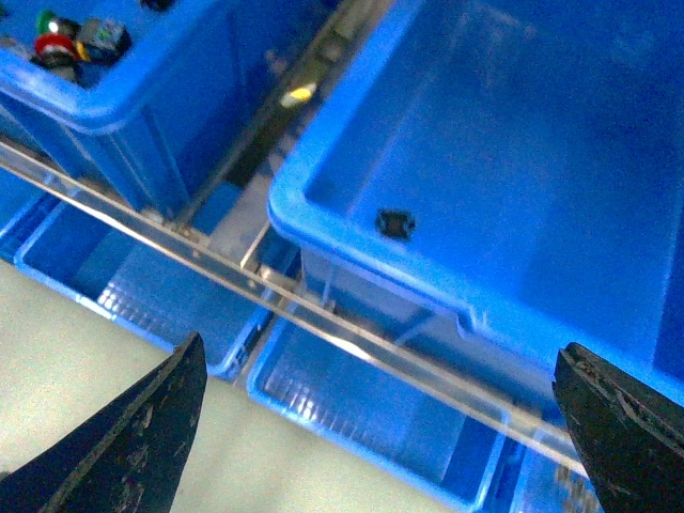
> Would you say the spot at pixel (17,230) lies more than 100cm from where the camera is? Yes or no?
No.
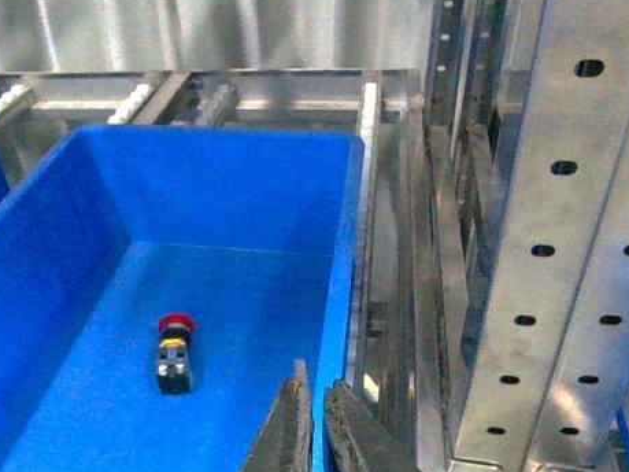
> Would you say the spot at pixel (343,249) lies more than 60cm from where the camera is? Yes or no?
No.
